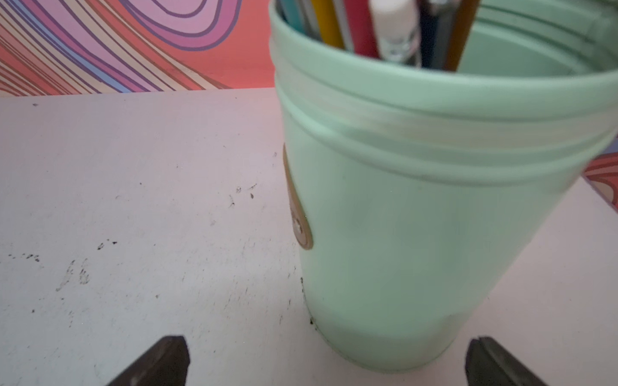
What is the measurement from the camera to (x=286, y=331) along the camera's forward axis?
0.18 metres

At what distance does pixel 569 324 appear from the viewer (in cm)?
16.5

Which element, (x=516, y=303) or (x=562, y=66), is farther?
(x=516, y=303)

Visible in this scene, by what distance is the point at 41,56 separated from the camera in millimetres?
397

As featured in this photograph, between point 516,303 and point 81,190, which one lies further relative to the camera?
point 81,190

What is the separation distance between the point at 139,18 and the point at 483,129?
43.3cm

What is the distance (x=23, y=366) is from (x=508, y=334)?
0.921ft

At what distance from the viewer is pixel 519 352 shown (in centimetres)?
15.8

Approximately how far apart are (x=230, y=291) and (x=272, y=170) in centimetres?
11.6

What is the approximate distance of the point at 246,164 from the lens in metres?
0.29

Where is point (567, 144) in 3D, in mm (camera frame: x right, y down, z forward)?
(56, -10, 58)

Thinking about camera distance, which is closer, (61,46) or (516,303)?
(516,303)

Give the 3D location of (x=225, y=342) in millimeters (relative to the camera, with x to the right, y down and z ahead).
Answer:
(-49, 83, 177)

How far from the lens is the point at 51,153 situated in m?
0.31

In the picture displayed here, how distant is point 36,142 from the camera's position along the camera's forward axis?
329mm

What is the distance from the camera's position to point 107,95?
391 mm

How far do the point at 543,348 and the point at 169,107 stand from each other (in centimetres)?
41.0

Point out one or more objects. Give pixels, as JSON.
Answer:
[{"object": "mint-green cup", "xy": [424, 199]}]
